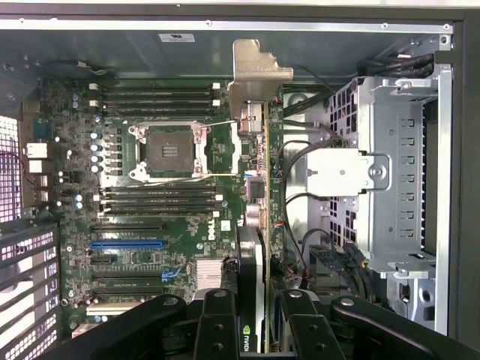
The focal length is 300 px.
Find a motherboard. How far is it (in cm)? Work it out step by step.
Pixel: (159, 176)
Opposite edges: (50, 208), (279, 198)
Size in the image = √((279 - 50)² + (208 - 198)²) = 229 px
Actual size ≈ 28.9 cm
Depth = focal length · actual size / size in the image = 300 · 28.9 / 229 = 37.9 cm
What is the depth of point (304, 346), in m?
0.07
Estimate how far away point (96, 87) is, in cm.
35.1
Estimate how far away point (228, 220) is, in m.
0.38
